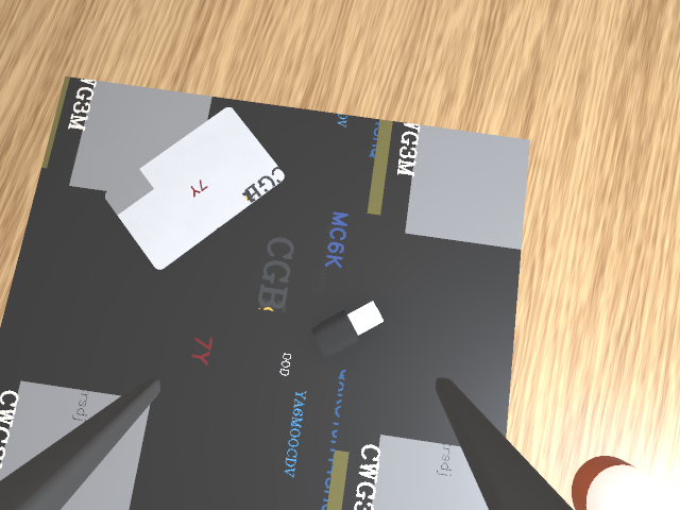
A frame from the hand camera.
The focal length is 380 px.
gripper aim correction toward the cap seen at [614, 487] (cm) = right: 14.3; down: 8.0
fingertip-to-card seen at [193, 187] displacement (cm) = left: 6.8; up: 5.9; forward: 10.6
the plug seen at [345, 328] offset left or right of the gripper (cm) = right: 1.6
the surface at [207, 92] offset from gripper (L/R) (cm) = left: 6.4
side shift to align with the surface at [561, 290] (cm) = right: 13.2
